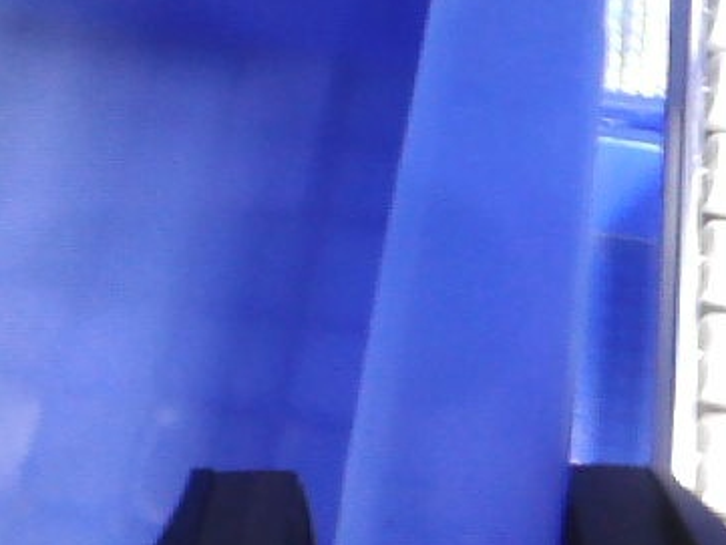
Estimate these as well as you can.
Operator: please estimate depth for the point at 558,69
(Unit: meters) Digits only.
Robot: 0.135
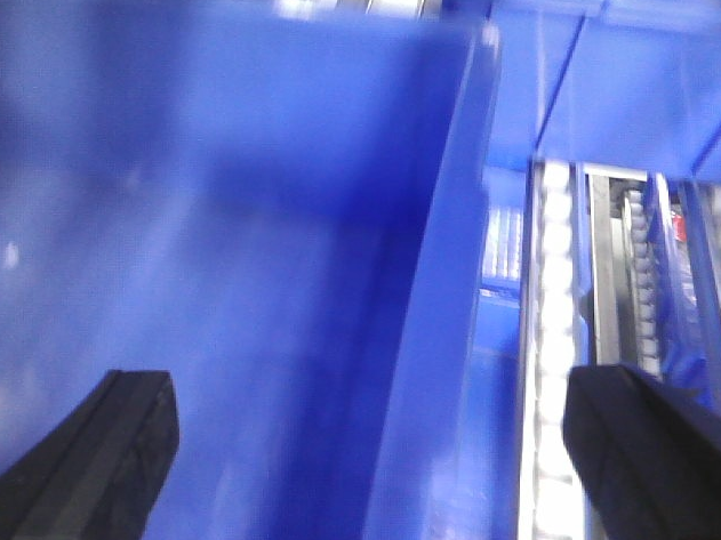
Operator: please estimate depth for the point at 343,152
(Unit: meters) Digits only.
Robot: 0.371
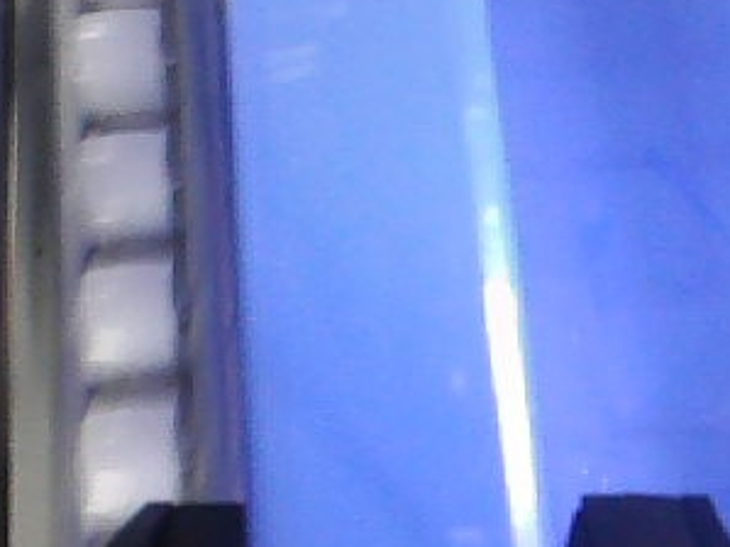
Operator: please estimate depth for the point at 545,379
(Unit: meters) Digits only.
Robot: 0.270
